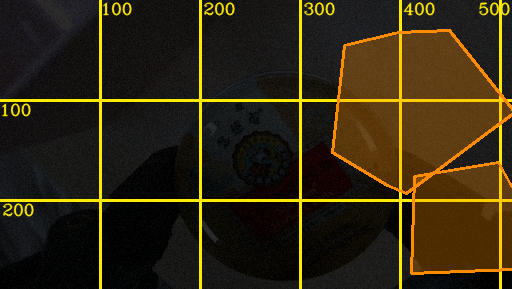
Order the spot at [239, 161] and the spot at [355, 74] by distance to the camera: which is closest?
The spot at [239, 161]
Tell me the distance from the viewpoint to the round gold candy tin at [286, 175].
Roughly 2.8in
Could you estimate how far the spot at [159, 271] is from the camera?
Roughly 10.1in
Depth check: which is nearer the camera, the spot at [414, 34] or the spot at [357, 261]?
The spot at [414, 34]
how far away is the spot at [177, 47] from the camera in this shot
Roughly 7.7in
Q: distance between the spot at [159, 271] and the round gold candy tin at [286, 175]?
Roughly 9.5in
